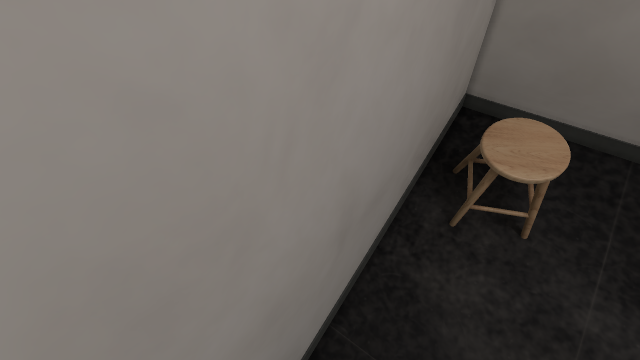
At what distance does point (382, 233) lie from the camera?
143.4cm

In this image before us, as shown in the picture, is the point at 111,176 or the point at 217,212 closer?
the point at 111,176

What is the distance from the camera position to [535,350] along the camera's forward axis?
1.161 metres

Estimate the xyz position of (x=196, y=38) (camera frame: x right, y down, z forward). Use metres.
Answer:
(-0.106, -0.122, 0.259)

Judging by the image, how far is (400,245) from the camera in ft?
4.758

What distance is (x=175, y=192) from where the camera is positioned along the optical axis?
0.312 metres

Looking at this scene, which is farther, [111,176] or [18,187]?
[111,176]

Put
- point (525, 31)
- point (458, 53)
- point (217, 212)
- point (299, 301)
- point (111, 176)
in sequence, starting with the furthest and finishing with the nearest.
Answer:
point (525, 31)
point (458, 53)
point (299, 301)
point (217, 212)
point (111, 176)

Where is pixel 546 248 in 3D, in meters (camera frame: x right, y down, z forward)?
(1.009, 0.305, 1.341)

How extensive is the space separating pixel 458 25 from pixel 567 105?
3.026 feet

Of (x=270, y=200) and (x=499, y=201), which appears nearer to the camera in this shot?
(x=270, y=200)

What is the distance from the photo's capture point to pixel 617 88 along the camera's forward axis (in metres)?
1.286

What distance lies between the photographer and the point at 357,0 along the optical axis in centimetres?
43.3

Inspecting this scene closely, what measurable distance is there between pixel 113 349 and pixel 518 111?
1.921m

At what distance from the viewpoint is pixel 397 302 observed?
1.324m

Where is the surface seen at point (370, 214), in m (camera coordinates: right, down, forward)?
(0.183, 0.125, 1.089)

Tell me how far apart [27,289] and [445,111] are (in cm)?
153.7

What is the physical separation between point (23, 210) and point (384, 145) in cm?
76.7

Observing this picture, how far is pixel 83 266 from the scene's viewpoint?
0.865 ft

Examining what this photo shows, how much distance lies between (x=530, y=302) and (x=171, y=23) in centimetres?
154.5

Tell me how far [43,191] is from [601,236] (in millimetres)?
1839

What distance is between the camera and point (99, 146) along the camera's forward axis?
0.761 ft

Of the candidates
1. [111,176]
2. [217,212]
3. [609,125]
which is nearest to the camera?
[111,176]
